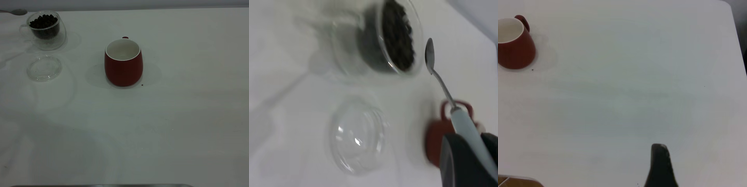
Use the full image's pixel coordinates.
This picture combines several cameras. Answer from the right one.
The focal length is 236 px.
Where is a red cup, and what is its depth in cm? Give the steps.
Pixel: (515, 48)
Opposite edges: (516, 15), (516, 69)
Size in pixels = 69 − 15 = 54 px
True size ≈ 12.4 cm
Distance = focal length × true size / size in pixels = 236 × 12.4 / 54 = 54.2 cm
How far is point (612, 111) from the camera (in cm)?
51.7
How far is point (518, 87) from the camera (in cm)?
54.0
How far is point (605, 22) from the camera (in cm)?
65.0
